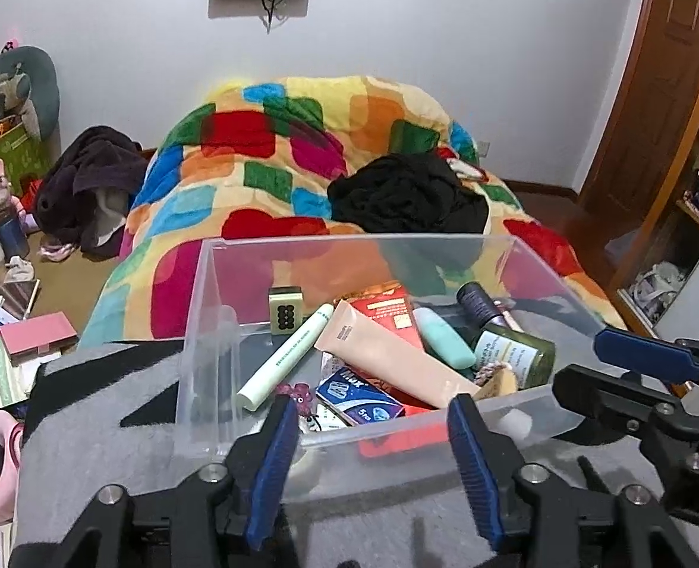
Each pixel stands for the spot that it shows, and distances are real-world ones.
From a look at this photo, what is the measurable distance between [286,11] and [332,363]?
1.599 m

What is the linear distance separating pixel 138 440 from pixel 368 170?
0.701 metres

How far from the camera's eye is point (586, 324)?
0.219 meters

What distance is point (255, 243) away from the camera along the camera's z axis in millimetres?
247

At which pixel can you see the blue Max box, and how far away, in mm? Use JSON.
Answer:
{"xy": [359, 397], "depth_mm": 208}

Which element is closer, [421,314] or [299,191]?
[421,314]

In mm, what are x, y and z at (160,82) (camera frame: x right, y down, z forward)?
(-846, -900, 1281)

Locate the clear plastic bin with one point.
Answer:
(362, 242)

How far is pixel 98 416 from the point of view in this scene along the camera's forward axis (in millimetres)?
190

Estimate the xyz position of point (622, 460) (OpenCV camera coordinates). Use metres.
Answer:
(0.203, 0.129, 0.193)

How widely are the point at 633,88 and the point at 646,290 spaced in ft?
4.441

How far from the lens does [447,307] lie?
32.4 centimetres

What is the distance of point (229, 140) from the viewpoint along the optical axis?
0.686 meters

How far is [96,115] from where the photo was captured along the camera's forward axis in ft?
4.116

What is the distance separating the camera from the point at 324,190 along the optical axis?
0.749 m

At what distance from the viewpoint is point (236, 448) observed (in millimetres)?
88

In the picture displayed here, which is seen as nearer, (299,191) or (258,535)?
(258,535)

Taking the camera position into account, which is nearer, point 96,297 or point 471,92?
point 96,297

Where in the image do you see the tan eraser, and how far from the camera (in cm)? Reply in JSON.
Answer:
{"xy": [499, 385], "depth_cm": 17.5}

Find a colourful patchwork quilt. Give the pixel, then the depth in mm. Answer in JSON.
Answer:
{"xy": [315, 153], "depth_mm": 758}

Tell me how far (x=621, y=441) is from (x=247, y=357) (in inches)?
11.77
